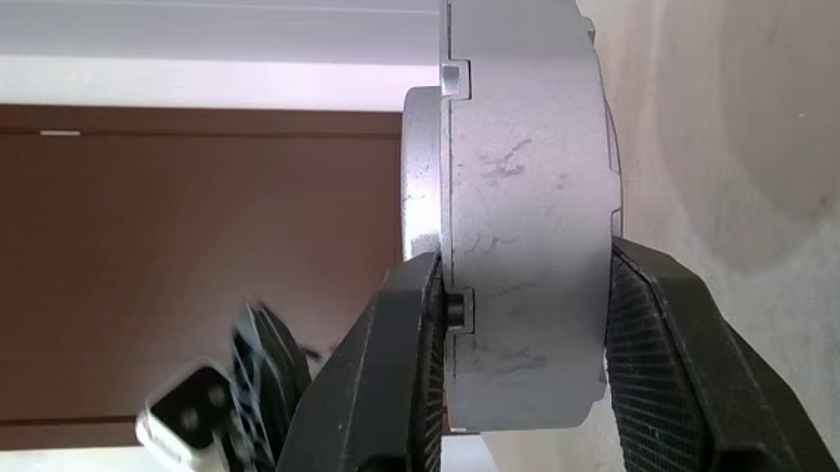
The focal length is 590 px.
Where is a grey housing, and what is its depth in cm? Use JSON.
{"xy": [512, 193], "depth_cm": 8.9}
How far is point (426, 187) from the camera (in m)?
0.102
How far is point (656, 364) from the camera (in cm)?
7.0
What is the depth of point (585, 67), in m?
0.100
